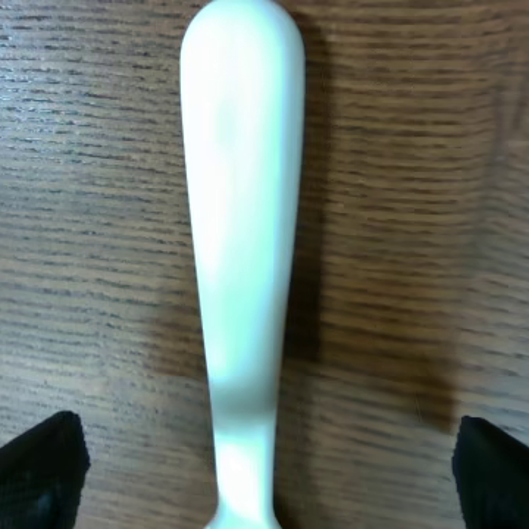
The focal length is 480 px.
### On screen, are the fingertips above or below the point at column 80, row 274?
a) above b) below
b

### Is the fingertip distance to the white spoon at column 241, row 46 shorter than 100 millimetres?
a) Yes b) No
a

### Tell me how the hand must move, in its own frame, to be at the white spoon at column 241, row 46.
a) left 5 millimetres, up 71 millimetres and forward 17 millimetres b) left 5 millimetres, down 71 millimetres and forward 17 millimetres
a

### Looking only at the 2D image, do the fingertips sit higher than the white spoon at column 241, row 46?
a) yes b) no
b

